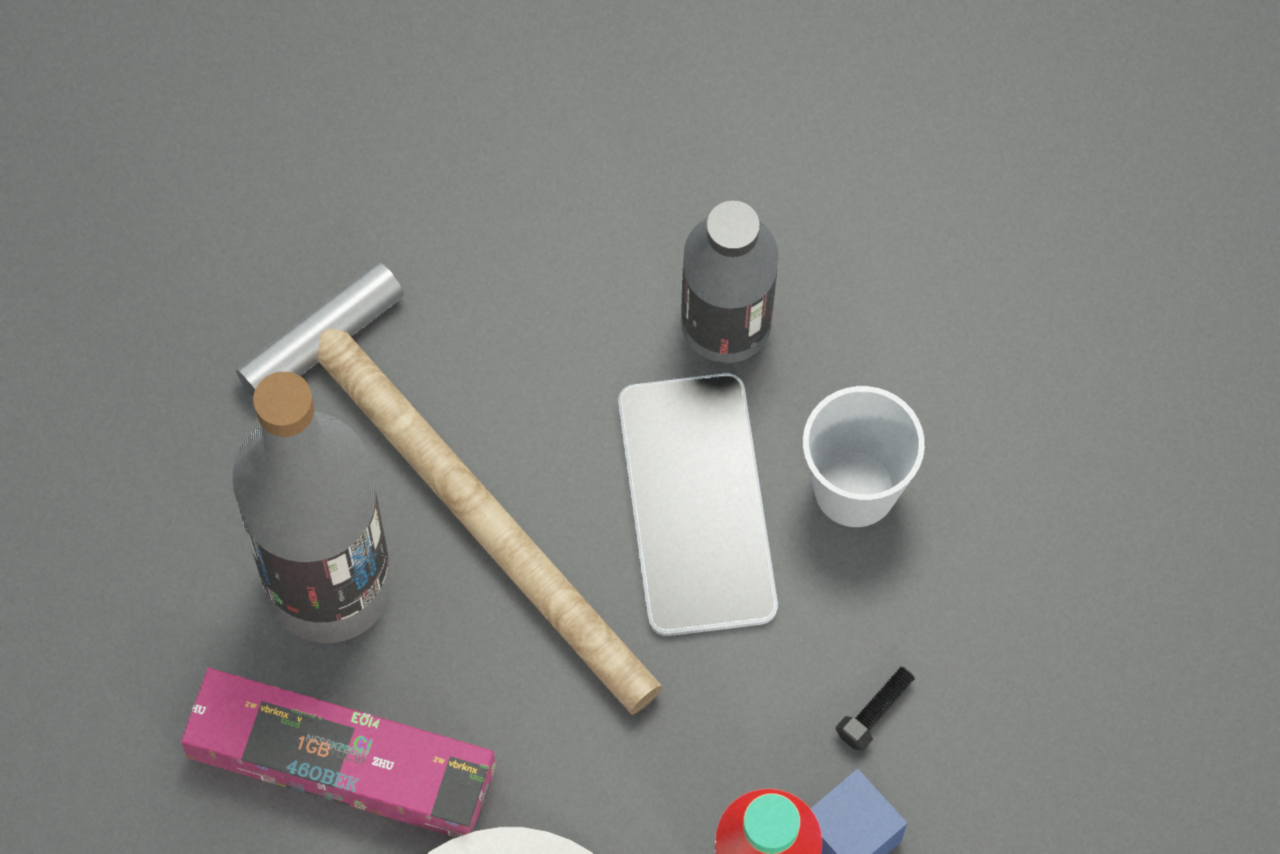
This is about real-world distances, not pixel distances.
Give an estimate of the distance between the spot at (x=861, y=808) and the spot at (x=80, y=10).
Just about 2.4 feet.

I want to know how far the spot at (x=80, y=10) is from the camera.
The camera is 7.2 feet from the spot at (x=80, y=10).

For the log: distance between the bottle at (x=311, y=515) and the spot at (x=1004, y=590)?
Roughly 1.5 feet in a straight line.

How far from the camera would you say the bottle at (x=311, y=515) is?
Approximately 6.1 feet.

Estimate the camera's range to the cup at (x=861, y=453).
That's 6.9 feet.

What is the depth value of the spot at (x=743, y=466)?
Approximately 6.8 feet.

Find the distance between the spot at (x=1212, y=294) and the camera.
About 7.0 feet.

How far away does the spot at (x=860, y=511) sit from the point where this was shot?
Looks like 6.7 feet.

